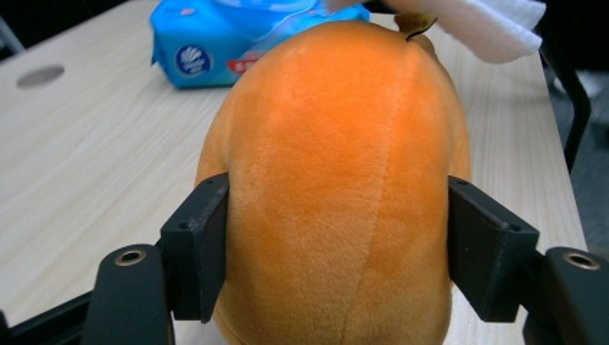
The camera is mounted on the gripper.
Am I right that the blue wipes pack at (236, 39) is closer to the camera than point (269, 62), or not? Reply YES or NO.
Answer: NO
Tell me the distance between point (275, 272) and the blue wipes pack at (236, 39).
Answer: 24.8 cm
What's the distance between point (269, 62) and point (236, 293)?
Answer: 6.4 cm
Does point (306, 51) lie beyond 20 cm of the camera? Reply YES or NO.
Answer: NO
Point (275, 272): less than 13 cm from camera? Reply YES or NO.
Answer: YES
